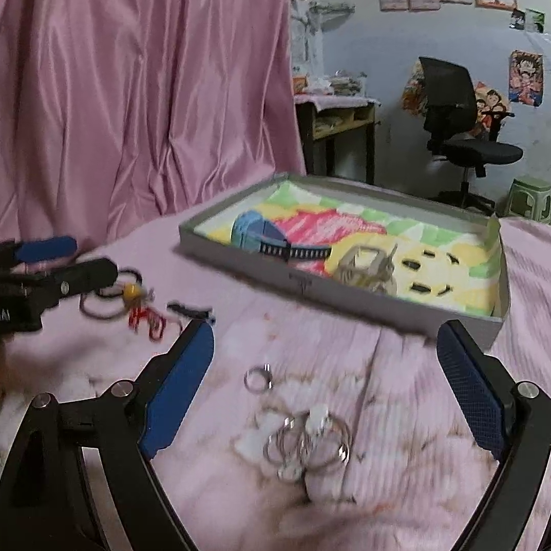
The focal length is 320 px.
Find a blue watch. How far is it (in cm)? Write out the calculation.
Location: (255, 233)
Edge pixels: (233, 223), (312, 260)
Size in pixels = √((312 − 233)² + (260 − 223)²) = 87 px
Real size ≈ 9.5 cm
Depth = focal length × real size ÷ size in pixels = 320 × 9.5 ÷ 87 = 34.9 cm
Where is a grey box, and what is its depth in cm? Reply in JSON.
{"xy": [403, 315], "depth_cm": 25.0}
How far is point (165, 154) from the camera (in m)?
0.86
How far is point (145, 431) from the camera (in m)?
0.06
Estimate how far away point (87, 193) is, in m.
0.44
